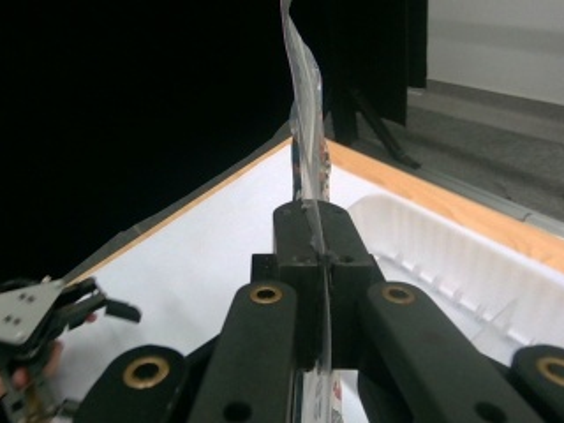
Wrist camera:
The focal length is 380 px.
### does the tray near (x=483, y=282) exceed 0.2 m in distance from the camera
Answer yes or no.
yes

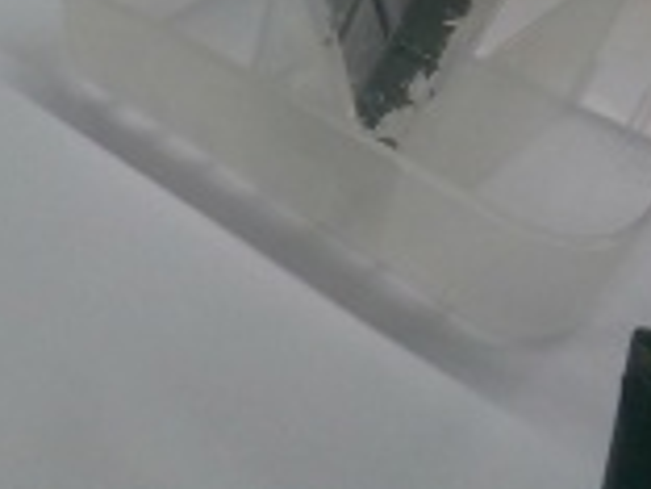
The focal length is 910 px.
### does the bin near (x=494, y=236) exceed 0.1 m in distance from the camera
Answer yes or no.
yes

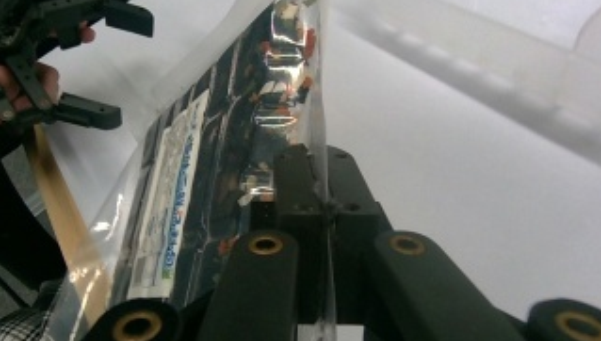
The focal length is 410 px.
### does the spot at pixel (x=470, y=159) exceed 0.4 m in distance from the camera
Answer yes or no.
no

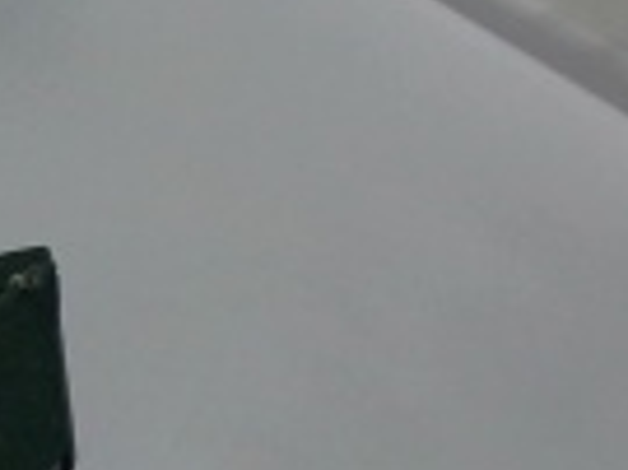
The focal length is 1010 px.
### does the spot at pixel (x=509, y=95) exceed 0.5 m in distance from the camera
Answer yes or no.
no

